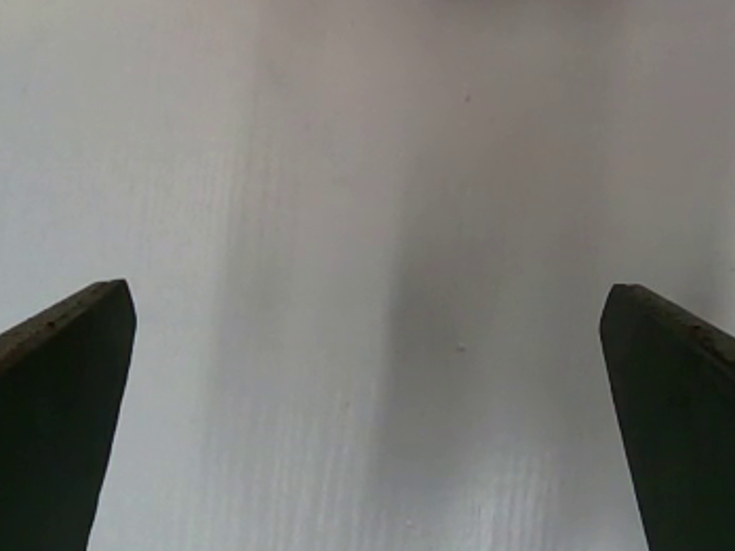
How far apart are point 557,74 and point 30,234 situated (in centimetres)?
20.9

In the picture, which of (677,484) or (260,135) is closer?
(677,484)

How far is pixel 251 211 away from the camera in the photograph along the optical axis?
0.953 ft

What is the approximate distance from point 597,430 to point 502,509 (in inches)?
1.40

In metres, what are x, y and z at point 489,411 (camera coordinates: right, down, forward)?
(0.037, 0.039, 0.246)

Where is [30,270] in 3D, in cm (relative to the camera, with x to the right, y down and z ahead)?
(-13.0, -0.3, 32.3)

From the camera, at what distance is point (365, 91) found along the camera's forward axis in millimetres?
284

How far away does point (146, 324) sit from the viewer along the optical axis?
29.7 cm

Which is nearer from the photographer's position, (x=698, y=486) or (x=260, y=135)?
(x=698, y=486)

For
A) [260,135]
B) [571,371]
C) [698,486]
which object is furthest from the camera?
[260,135]

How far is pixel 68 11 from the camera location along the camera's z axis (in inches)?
13.46

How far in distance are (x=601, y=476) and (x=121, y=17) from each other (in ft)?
0.817

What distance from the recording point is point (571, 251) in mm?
247

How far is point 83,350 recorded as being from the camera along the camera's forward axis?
12.3 cm

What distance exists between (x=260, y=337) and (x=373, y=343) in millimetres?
41

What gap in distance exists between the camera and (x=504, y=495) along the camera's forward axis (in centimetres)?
24.0

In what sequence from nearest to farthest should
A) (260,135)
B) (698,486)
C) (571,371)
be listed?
(698,486)
(571,371)
(260,135)

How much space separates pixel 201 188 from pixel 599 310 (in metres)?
0.147

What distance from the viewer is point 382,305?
26.5cm

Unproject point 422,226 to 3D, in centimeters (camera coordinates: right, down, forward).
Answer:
(1.8, -1.8, 26.6)

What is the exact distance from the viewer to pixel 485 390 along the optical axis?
0.814 feet

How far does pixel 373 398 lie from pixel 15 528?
16.5 centimetres

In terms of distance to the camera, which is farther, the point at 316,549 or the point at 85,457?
the point at 316,549
